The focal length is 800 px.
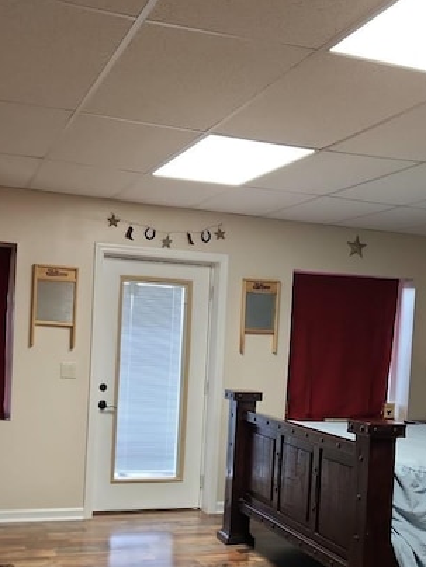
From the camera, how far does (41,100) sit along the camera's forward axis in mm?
3441

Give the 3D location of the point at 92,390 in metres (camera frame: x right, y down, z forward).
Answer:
(-0.88, 0.79, 5.85)

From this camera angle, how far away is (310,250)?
6.47m

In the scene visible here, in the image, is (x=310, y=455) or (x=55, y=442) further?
(x=55, y=442)

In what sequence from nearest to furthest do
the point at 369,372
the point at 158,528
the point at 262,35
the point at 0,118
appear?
1. the point at 262,35
2. the point at 0,118
3. the point at 158,528
4. the point at 369,372

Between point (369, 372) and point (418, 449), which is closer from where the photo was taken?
point (418, 449)

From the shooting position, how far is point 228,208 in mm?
6001

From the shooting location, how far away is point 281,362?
6.38 metres

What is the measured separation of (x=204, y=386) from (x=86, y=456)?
107 centimetres

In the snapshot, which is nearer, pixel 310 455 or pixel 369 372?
pixel 310 455

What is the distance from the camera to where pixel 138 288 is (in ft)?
20.1

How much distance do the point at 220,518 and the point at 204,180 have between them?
104 inches

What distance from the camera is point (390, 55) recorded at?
2687mm

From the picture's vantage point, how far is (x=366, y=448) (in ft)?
12.3

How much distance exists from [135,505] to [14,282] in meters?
1.91

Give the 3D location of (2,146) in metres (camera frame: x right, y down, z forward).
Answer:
(-1.11, -0.71, 4.39)

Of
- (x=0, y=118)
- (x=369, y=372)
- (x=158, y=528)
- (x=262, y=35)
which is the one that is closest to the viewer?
(x=262, y=35)

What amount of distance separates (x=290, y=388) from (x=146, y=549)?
1.99m

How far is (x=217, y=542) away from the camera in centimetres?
531

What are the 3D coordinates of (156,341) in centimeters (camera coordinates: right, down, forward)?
(-43, 45, 614)

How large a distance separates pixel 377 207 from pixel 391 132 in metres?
1.96

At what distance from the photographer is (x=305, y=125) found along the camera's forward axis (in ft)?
11.7

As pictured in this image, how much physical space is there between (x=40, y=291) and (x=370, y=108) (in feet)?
10.5
